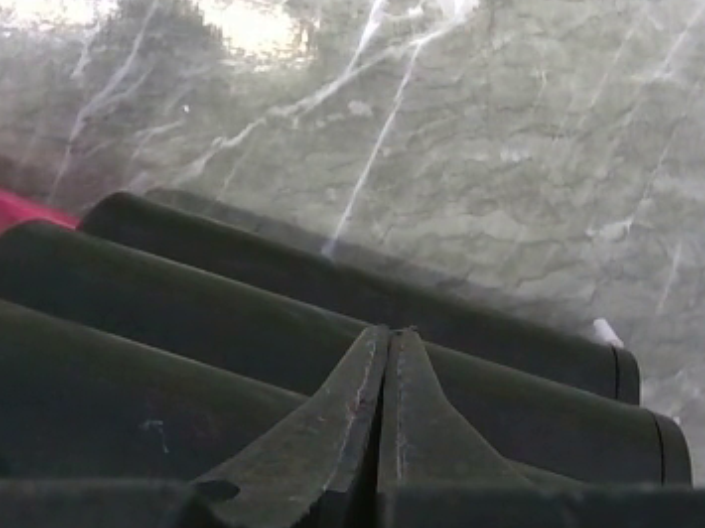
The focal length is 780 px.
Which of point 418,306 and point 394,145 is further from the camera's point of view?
point 394,145

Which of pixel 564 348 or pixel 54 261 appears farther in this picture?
pixel 564 348

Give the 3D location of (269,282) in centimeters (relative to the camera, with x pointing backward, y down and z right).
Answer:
(-25.6, 0.6, -2.7)

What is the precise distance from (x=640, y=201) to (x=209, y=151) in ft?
0.539

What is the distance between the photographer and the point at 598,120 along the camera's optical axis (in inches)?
11.04

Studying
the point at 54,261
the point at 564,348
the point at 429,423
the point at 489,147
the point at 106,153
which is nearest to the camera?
the point at 429,423

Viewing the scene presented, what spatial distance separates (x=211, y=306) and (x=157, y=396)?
0.053 metres

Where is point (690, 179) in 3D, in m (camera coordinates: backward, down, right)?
(-0.280, -0.031, 0.126)

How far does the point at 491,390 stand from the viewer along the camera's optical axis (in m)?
0.194

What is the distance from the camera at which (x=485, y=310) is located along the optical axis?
0.881ft

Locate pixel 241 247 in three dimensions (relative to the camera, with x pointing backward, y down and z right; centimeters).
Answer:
(-26.6, -0.6, -3.7)

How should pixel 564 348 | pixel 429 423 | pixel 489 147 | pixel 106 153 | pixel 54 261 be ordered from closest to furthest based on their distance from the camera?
pixel 429 423 → pixel 54 261 → pixel 564 348 → pixel 489 147 → pixel 106 153

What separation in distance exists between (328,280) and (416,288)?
0.106ft

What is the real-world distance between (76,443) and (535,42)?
211 millimetres

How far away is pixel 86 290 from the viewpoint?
19.8cm

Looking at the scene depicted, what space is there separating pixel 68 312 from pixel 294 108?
5.20 inches

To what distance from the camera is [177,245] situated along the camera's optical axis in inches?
10.16

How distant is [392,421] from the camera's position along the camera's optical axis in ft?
0.321

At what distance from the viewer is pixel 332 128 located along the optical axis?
294mm

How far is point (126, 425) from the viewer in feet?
0.470

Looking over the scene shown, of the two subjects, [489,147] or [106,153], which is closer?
[489,147]

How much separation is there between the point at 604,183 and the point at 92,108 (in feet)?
0.645

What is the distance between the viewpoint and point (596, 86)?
0.911 ft
